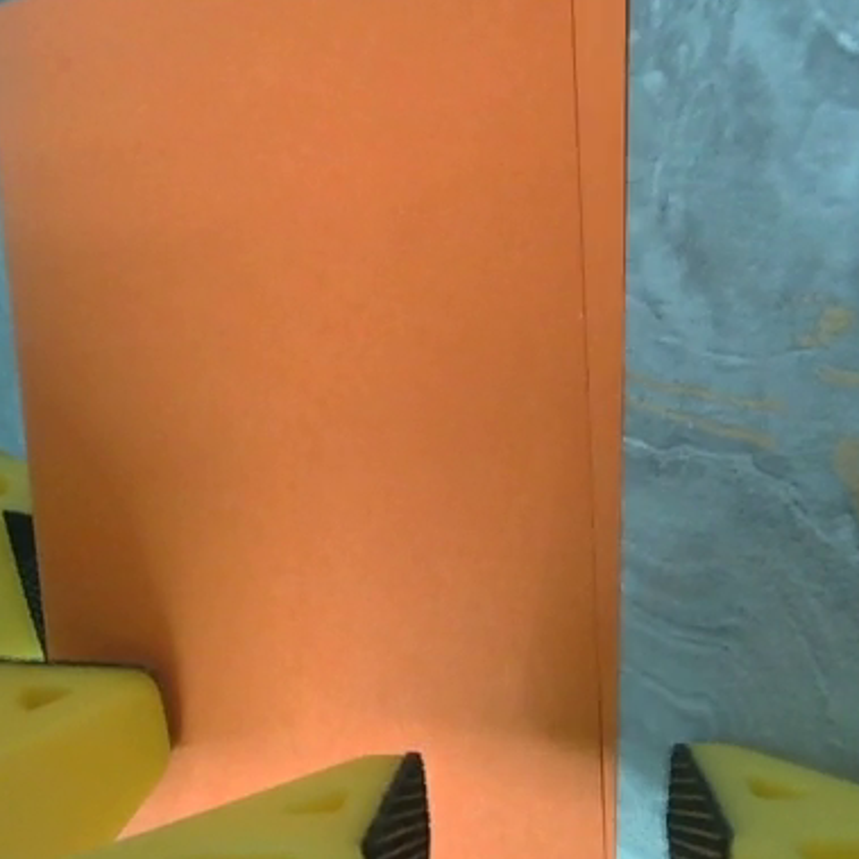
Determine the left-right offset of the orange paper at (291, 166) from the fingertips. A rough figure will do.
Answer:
Left by 31 millimeters.
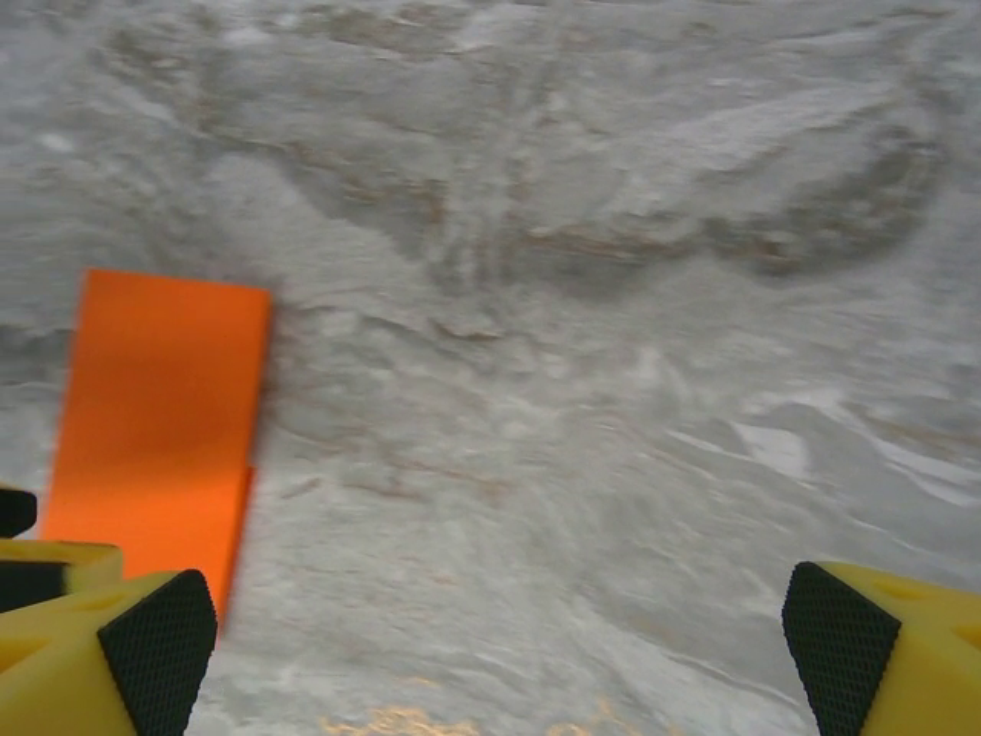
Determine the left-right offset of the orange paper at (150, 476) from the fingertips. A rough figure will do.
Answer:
Left by 185 millimeters.
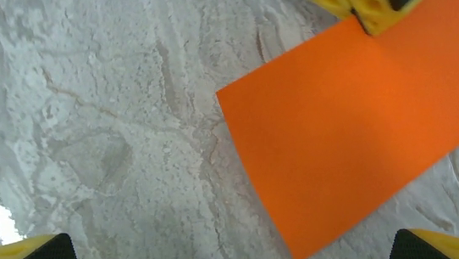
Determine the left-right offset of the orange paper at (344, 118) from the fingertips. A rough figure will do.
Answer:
Right by 59 millimeters.
